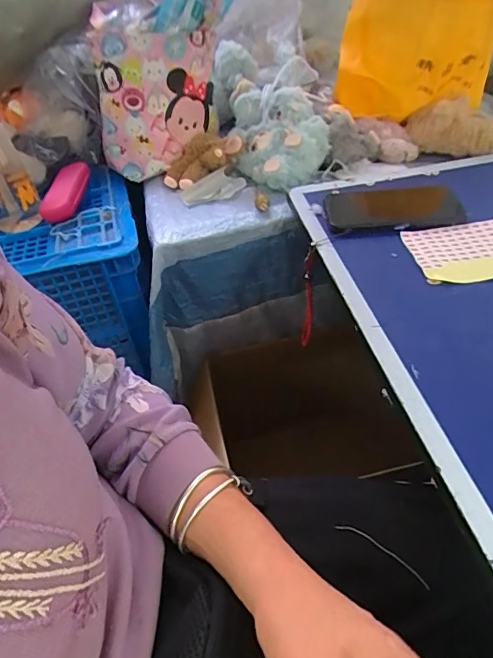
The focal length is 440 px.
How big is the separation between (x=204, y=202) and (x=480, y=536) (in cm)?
52.8

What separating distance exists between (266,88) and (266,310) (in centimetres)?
37.4

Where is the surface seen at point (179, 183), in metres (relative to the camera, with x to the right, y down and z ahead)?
(-0.102, -0.220, 0.667)

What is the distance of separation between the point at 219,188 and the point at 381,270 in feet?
0.982

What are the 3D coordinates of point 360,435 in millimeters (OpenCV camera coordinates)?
(232, 216, 896)

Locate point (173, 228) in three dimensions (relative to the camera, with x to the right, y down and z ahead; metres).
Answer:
(-0.102, -0.141, 0.620)

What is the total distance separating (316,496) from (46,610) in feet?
0.997

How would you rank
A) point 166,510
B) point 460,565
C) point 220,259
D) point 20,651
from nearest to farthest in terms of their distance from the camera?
point 20,651 < point 166,510 < point 460,565 < point 220,259

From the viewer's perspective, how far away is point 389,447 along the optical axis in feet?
2.891

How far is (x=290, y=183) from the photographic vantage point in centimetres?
64.9

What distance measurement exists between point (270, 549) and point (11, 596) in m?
0.147

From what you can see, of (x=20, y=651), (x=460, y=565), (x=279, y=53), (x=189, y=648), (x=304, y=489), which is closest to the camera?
(x=20, y=651)

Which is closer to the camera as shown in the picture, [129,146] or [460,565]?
[460,565]

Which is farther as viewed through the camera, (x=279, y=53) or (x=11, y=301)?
(x=279, y=53)

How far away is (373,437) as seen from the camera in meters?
0.886

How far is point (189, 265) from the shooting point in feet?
2.088

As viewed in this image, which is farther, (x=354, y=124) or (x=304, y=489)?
(x=354, y=124)

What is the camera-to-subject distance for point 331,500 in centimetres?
44.8

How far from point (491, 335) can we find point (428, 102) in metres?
0.470

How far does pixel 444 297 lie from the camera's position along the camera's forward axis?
18.11 inches

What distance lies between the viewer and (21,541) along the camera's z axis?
0.667 ft

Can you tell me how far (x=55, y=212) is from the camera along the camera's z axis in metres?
0.649

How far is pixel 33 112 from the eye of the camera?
710mm
